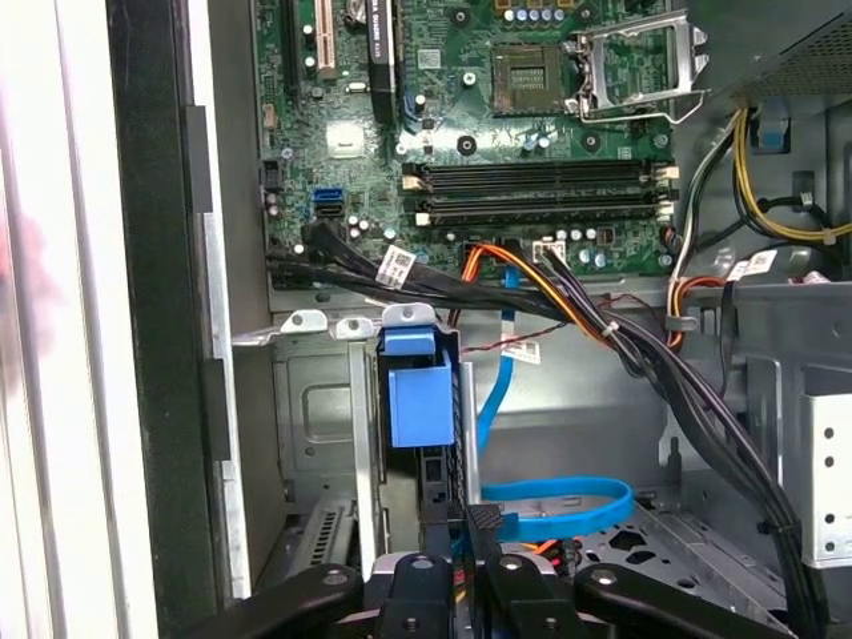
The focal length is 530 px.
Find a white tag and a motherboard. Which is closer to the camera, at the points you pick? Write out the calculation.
White tag: at (397, 262), depth ~ 24.1 cm
Motherboard: at (421, 129), depth ~ 31.0 cm
Depths: 24.1 < 31.0
Closer to the camera: white tag
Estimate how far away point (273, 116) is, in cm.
30.2
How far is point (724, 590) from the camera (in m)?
0.233
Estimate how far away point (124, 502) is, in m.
0.161
